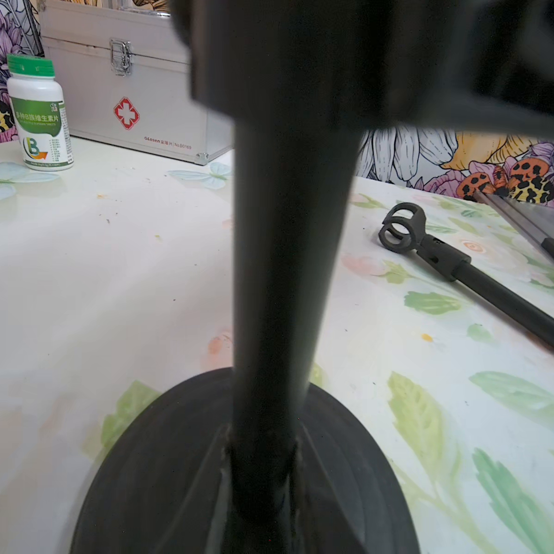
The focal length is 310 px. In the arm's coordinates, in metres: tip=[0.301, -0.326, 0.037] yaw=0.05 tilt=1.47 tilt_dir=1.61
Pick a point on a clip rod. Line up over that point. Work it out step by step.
Clip rod: pixel (502, 298)
Where the gripper would land: (246, 510)
Error right in the image ≈ 0.193 m
Error up in the image ≈ 0.143 m
Image right, in the arm's axes = (cos(yaw), sin(yaw)) = (cos(0.05), sin(0.05)) = (0.999, 0.050)
Image up, in the arm's axes = (-sin(yaw), cos(yaw)) = (-0.050, 0.999)
Move = error right × image right + error up × image up = 0.193 × (0.999, 0.050) + 0.143 × (-0.050, 0.999) = (0.186, 0.153) m
Target = tip + move = (0.301, -0.326) + (0.186, 0.153) = (0.487, -0.173) m
Length of the move = √(0.186² + 0.153²) = 0.241 m
Lined up already (within 0.02 m)? 0.241 ≥ 0.02, so no
